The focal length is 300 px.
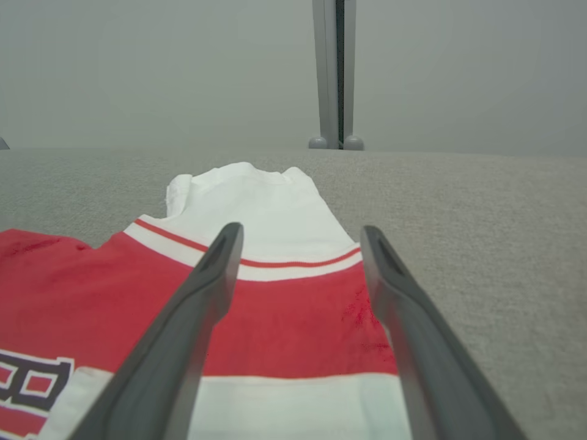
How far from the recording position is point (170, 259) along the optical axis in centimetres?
17.6

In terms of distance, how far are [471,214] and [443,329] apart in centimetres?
16.0

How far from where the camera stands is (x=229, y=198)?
21.4 centimetres

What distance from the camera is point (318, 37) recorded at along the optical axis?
0.494m

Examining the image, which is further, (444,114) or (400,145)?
(400,145)

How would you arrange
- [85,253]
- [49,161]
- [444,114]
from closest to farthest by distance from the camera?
1. [85,253]
2. [49,161]
3. [444,114]

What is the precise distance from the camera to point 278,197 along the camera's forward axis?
225 mm

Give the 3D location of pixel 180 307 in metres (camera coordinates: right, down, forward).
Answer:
(-0.027, 0.021, 0.074)

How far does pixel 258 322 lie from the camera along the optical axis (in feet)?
0.475

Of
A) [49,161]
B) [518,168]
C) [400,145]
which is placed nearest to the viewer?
[518,168]

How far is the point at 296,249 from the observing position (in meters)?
0.180

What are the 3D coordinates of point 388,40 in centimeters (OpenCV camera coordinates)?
(15.3, -29.1, 47.5)

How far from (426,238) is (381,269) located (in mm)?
115

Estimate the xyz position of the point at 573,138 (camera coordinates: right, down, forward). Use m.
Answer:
(0.475, -0.139, 0.479)

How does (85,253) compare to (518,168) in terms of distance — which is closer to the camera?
(85,253)

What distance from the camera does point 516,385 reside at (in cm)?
11.5

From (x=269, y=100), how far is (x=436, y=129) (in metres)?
0.318

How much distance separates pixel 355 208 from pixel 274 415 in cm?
14.2

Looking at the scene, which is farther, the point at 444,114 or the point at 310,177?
the point at 444,114

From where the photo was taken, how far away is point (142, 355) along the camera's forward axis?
0.062 meters

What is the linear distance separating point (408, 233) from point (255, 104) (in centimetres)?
49.0

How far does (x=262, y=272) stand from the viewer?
167 mm

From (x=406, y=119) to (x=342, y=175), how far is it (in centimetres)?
35.7
